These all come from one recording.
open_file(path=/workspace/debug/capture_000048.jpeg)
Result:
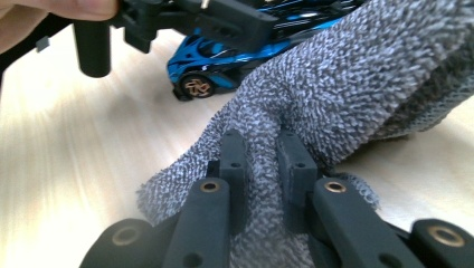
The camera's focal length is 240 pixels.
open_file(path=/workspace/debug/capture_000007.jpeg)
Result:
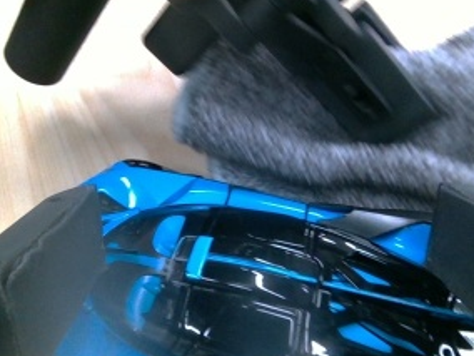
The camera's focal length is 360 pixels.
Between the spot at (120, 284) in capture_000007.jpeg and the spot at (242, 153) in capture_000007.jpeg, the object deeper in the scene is the spot at (242, 153) in capture_000007.jpeg.
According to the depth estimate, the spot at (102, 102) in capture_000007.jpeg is 17.6cm from the camera.
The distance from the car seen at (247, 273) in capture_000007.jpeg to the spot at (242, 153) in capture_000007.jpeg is 4.4cm.
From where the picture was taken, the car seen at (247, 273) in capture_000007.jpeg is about 8.7cm away.
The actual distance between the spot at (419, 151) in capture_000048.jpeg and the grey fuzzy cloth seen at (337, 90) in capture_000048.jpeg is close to 6.4cm.
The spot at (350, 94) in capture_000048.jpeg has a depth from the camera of 7.6cm.
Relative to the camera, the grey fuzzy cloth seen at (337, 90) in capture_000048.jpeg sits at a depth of 7.9cm.
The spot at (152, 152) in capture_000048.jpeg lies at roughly 16.7cm from the camera.
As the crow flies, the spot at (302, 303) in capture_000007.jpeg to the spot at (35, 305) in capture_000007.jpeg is 5.5cm.
